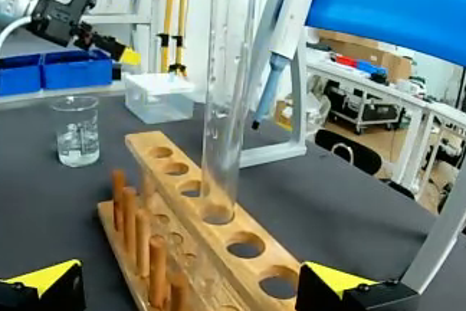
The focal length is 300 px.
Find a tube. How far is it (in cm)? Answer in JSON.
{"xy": [233, 6], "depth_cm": 11.8}
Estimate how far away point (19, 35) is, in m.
1.80
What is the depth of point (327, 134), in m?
1.15
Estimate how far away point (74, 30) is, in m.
0.41
